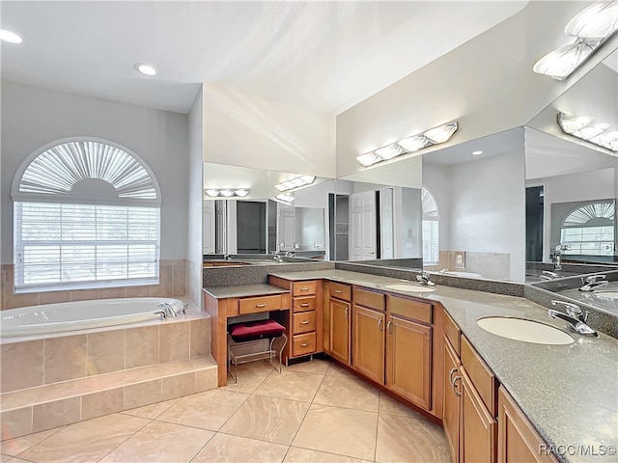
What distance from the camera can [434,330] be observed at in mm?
1973

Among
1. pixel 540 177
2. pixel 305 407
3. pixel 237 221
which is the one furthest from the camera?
pixel 237 221

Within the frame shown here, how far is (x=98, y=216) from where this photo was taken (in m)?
3.46

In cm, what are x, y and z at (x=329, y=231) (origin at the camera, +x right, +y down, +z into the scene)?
(25, -1, 374)

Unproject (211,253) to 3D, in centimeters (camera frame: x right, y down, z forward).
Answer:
(-97, 22, 311)

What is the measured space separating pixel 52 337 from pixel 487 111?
141 inches

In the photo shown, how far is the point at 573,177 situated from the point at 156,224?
12.6 ft

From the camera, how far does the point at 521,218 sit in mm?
2027

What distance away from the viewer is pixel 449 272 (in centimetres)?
252

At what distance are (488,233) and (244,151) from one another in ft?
7.84

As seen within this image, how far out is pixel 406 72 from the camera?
284 cm

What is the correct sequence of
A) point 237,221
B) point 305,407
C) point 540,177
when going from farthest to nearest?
point 237,221 → point 305,407 → point 540,177

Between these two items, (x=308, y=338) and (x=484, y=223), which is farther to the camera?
(x=308, y=338)

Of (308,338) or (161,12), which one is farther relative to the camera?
(308,338)

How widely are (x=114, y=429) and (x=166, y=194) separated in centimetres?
248

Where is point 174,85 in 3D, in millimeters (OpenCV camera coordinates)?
(-1318, -1431, 3037)

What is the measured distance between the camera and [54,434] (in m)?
1.98

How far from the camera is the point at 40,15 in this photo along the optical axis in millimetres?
2062

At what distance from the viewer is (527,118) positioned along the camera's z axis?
2.03 m

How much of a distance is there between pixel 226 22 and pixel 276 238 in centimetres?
205

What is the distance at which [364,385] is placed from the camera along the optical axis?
2617 millimetres

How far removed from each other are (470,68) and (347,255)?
7.02 ft

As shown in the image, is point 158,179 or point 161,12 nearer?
point 161,12
